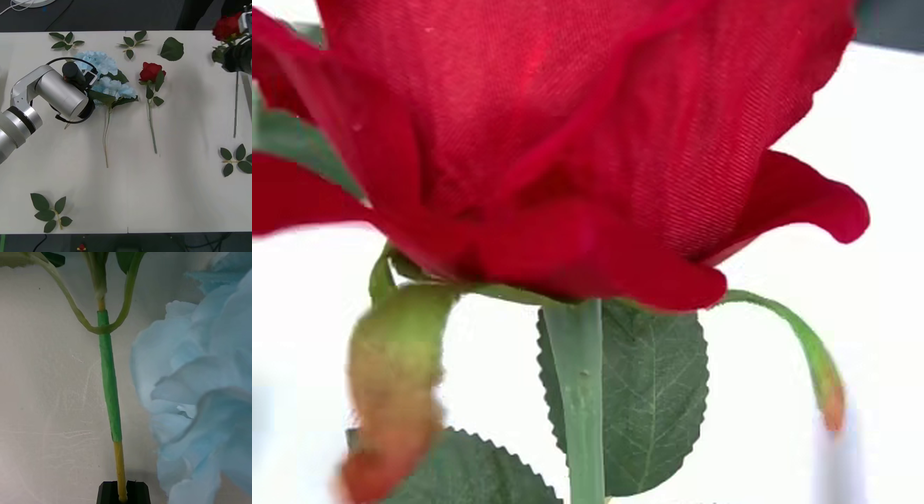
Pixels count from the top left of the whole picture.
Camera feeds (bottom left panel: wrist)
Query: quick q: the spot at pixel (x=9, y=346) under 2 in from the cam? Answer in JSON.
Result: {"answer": false}
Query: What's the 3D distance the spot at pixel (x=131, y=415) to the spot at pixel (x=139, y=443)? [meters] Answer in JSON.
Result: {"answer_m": 0.015}
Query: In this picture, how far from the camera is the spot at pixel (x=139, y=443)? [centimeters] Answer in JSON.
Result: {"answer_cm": 10.7}
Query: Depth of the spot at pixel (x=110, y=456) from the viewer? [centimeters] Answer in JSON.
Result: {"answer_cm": 11.0}
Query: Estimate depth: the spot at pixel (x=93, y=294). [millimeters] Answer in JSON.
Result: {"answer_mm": 106}
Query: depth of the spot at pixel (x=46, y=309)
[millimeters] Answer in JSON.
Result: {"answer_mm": 112}
